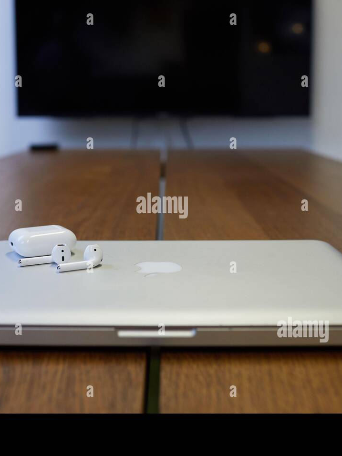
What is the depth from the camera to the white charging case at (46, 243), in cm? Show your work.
Edges: (8, 244), (76, 237)
Real size parallel to the image plane: about 5.6 cm
Apparent size = sqrt((76 - 8)^2 + (244 - 237)^2) = 68 px
Focal length: about 540 px
Depth = focal length * real size / apparent size = 540 * 5.6 / 68 = 44.5 cm
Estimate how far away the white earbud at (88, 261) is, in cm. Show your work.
Edges: (59, 272), (100, 246)
Real size parallel to the image plane: about 3.8 cm
Apparent size = sqrt((100 - 59)^2 + (272 - 246)^2) = 49 px
Depth = focal length * real size / apparent size = 540 * 3.8 / 49 = 41.9 cm
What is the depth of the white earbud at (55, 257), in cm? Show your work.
Edges: (18, 263), (71, 251)
Real size parallel to the image plane: about 4.2 cm
Apparent size = sqrt((71 - 18)^2 + (263 - 251)^2) = 54 px
Depth = focal length * real size / apparent size = 540 * 4.2 / 54 = 42.0 cm
